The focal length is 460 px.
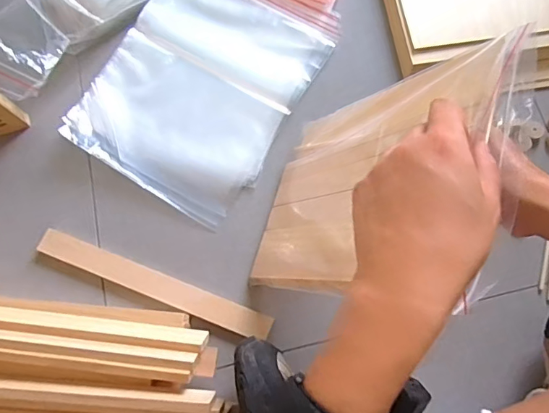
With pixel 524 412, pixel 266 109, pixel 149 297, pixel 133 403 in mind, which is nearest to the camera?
pixel 524 412

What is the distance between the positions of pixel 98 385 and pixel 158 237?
17.9 centimetres

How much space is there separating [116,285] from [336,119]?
333 mm

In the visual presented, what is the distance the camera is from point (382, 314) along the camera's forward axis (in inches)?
9.12

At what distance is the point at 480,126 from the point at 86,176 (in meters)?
0.49

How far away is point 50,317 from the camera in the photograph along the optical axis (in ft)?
1.73

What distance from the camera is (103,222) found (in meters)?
0.60

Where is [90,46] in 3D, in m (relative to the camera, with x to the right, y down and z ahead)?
(-0.256, -0.224, 0.676)

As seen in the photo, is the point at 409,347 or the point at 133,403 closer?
the point at 409,347

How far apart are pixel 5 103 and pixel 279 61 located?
0.35 meters

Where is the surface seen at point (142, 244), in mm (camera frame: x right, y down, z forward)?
(-161, 47, 589)

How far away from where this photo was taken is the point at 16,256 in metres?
0.60

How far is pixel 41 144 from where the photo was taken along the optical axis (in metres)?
0.65

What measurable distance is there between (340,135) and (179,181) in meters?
0.22

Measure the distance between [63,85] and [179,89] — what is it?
164 mm

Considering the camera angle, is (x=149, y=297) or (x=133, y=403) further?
(x=149, y=297)

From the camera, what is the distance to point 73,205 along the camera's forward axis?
613 millimetres

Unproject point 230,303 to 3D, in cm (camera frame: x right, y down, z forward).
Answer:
(-5.0, 11.5, 55.5)

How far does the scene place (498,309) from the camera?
21.01 inches

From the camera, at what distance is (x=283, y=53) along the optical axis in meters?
0.65

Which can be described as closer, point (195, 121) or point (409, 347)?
point (409, 347)

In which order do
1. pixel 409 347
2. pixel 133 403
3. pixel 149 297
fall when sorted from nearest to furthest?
pixel 409 347, pixel 133 403, pixel 149 297

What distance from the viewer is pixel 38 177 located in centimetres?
63.2
